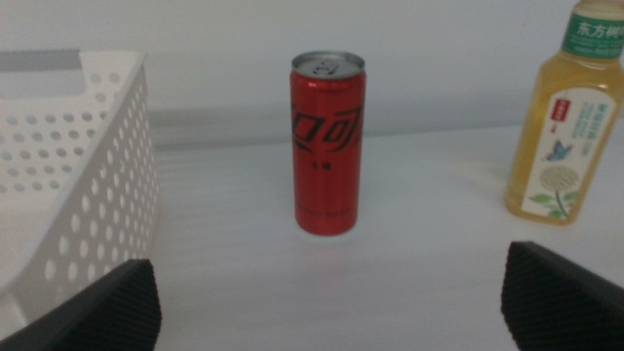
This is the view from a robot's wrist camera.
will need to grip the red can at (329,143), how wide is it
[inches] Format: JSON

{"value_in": 2.0}

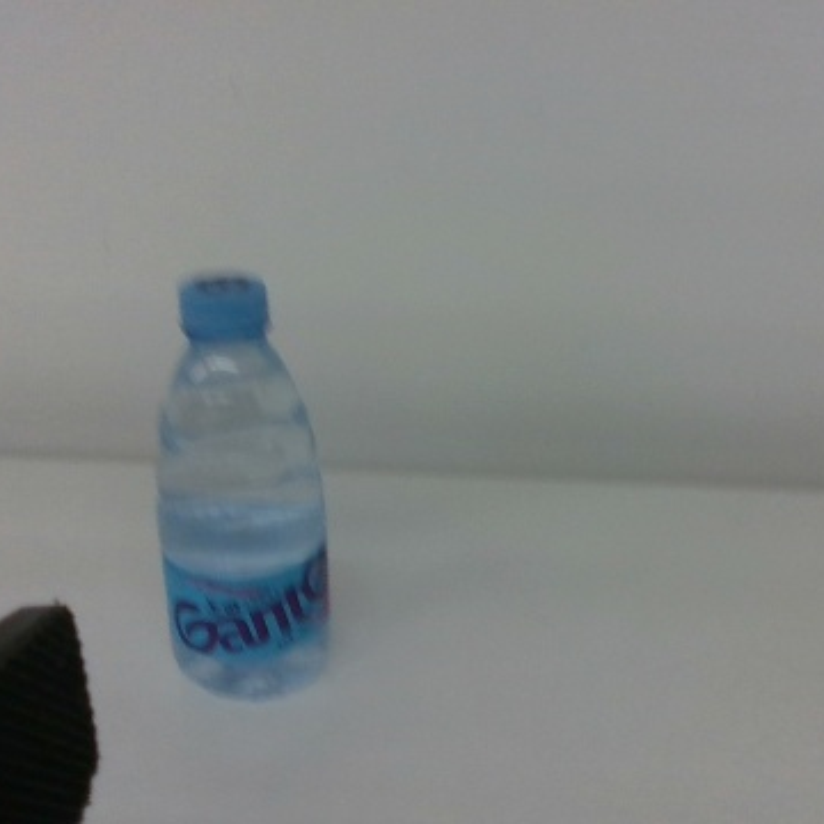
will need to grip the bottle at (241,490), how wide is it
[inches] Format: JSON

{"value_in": 2.4}

